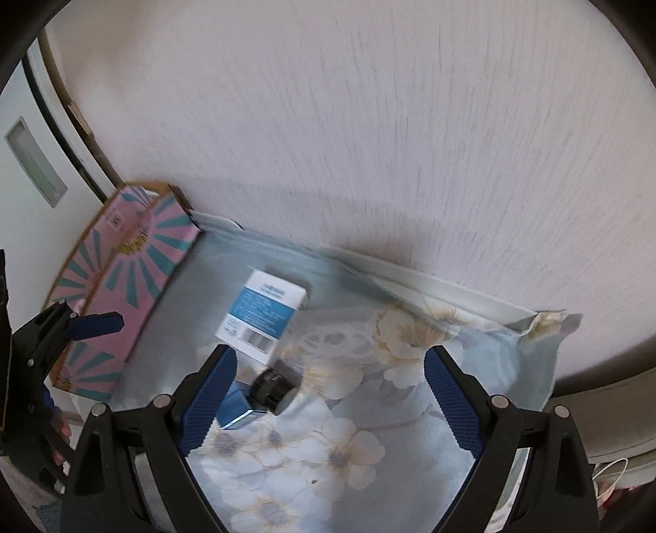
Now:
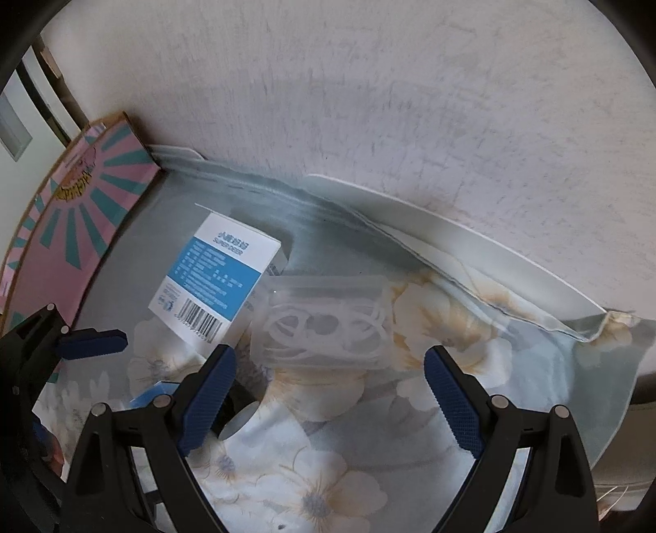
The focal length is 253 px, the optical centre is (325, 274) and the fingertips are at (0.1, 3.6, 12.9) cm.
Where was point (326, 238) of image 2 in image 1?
[332, 284]
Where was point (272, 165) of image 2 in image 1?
[294, 237]
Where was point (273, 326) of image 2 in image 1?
[303, 342]
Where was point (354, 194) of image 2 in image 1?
[349, 256]
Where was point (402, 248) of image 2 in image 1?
[380, 289]
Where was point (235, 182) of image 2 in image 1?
[266, 245]
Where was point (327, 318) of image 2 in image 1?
[337, 335]
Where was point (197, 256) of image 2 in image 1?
[250, 300]
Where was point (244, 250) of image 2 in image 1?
[283, 295]
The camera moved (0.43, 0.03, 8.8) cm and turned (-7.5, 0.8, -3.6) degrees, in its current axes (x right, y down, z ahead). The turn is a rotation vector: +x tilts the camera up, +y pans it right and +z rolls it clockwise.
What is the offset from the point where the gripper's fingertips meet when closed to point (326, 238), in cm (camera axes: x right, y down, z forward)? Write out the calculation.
Same point in image 1: (332, 284)
Lens distortion: small
Without the rotation = (332, 284) rotated by (7.5, -0.8, 3.6) degrees = (329, 251)
Shift in y = 251 − 238 = 13 px
Pixels from centre = 251 − 274 = -23 px
Depth = (focal length × move down − pixels from centre × move ahead) ÷ shift = (253 × 0.03 − (-23) × 8.8) ÷ 13 = (7.59 − (-202.4)) ÷ 13 = 209.99 ÷ 13 = 16.2 cm
Right of the camera = (x − centre x) × depth ÷ focal length = (326 − 325) × 16.2 ÷ 253 = 0.1 cm
Down from the camera = (y − centre y) × depth ÷ focal length = (238 − 274) × 16.2 ÷ 253 = -2.3 cm
From the fingertips = (right, down, depth) − fingertips = (0.1, -2.3, 16.2) − (0.1, 3.6, 12.9) = (0.0, -5.9, 3.3) cm
Would closing now pinch that exact spot? no
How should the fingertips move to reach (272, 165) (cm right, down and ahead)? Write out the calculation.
Same point in image 1: (294, 237)
Lens distortion: too large to triangulate
Depth ≈ 15.2 cm
Right of the camera ≈ -3.5 cm
Down from the camera ≈ -7.2 cm
From the fingertips = (right, down, depth) − fingertips = (-3.5, -7.2, 15.2) − (0.1, 3.6, 12.9) = (-3.6, -10.8, 2.3) cm
Would closing now pinch that exact spot? no
